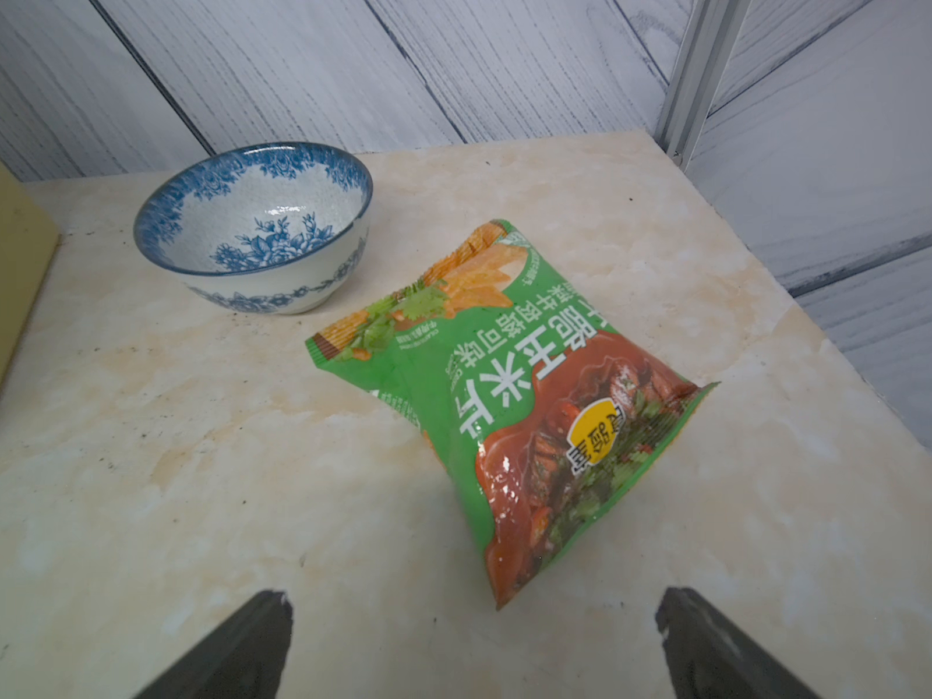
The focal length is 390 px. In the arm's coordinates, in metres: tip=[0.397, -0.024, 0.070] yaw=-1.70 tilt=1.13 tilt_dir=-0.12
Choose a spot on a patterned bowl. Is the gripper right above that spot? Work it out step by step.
Patterned bowl: pixel (255, 224)
Going straight down, the gripper lands at: (478, 628)
Gap right in the image ≈ -0.143 m
Gap up in the image ≈ 0.199 m
Image right, in the arm's axes = (cos(yaw), sin(yaw)) = (cos(-1.70), sin(-1.70)) = (-0.129, -0.992)
Image up, in the arm's axes = (-sin(yaw), cos(yaw)) = (0.992, -0.129)
Move = gap right × image right + gap up × image up = -0.143 × (-0.129, -0.992) + 0.199 × (0.992, -0.129) = (0.216, 0.116) m
Goal = tip + move = (0.397, -0.024) + (0.216, 0.116) = (0.613, 0.092) m
Length of the move = √(0.216² + 0.116²) = 0.245 m
Lined up (within 0.02 m)? 0.245 ≥ 0.02, so no
